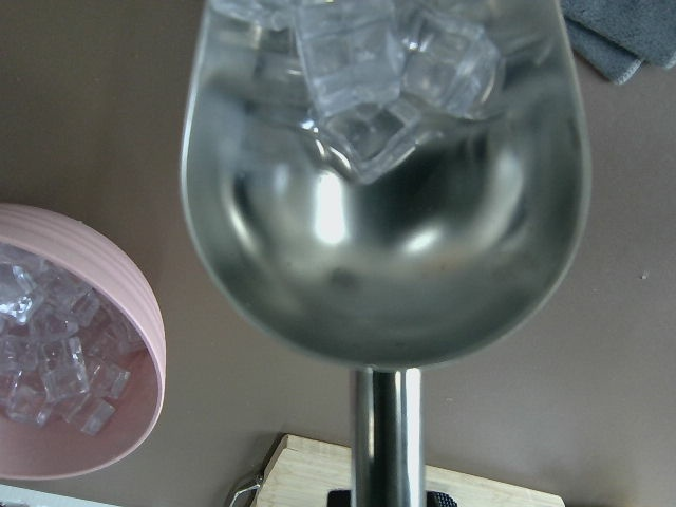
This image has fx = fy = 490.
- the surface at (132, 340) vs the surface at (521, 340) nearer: the surface at (132, 340)
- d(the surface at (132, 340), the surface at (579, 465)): 469 millimetres
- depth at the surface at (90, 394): 353 millimetres
